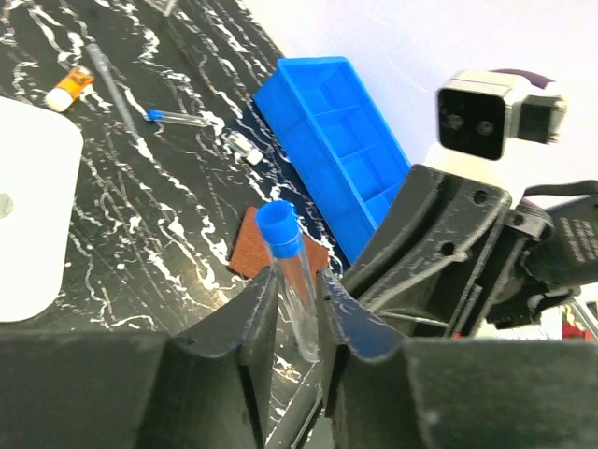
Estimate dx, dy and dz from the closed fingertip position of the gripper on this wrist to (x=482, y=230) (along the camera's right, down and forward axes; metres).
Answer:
(0.093, -0.018, 0.031)

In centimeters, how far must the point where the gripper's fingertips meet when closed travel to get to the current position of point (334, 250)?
45.2

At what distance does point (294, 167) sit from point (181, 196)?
212 millimetres

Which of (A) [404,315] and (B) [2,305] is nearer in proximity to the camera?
(A) [404,315]

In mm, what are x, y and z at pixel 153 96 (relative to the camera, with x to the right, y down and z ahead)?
(-199, -178, 492)

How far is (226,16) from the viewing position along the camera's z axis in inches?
25.57

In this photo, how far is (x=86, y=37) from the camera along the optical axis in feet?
1.519

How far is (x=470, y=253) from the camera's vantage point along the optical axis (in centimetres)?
19.2

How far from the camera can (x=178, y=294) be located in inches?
16.33

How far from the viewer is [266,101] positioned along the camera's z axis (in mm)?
593

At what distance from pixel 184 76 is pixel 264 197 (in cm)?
21.6

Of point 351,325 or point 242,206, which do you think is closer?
point 351,325

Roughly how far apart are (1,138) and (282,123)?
0.363 metres

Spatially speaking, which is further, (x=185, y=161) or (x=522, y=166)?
(x=185, y=161)

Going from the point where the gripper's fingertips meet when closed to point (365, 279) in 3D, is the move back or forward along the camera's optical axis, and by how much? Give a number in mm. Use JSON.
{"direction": "forward", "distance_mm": 34}

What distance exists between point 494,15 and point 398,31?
0.156 meters

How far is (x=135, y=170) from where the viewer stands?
437mm

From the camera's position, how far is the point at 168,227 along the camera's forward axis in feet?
1.434

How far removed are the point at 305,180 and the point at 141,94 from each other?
0.269 m

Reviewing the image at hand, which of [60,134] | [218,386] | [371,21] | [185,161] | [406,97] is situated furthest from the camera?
[406,97]

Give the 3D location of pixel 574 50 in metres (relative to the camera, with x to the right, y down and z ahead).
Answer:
(0.418, -0.272, 0.551)

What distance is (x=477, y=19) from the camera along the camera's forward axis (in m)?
0.590

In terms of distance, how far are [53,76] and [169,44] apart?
0.184m

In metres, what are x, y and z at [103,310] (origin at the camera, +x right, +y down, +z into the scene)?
(-0.197, 0.082, 0.362)

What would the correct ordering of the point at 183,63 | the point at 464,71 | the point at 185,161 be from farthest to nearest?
the point at 183,63, the point at 185,161, the point at 464,71

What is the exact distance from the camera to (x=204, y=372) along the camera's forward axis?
0.148 ft

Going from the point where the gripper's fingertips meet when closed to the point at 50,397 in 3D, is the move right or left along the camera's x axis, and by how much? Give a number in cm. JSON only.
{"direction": "left", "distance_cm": 1.9}
